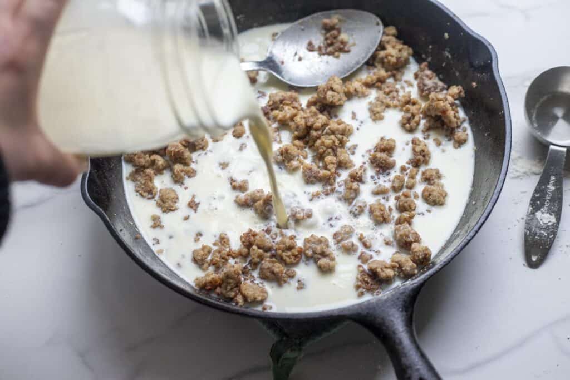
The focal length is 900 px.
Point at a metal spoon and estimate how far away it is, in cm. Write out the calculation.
Position in the image: (313, 64)
Endpoints: (245, 70), (383, 27)
Size in pixels = √((383 − 245)² + (70 − 27)²) = 145 px
True size ≈ 9.9 cm
Depth = focal length × true size / size in pixels = 900 × 9.9 / 145 = 61.4 cm
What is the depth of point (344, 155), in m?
0.567
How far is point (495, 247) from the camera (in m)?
0.554
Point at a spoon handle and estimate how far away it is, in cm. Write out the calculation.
Position in the image: (545, 209)
Endpoints: (532, 267), (559, 146)
Size in pixels = √((559 − 532)² + (267 − 146)²) = 124 px
True size ≈ 7.7 cm
Depth = focal length × true size / size in pixels = 900 × 7.7 / 124 = 55.9 cm
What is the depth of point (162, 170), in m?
0.579
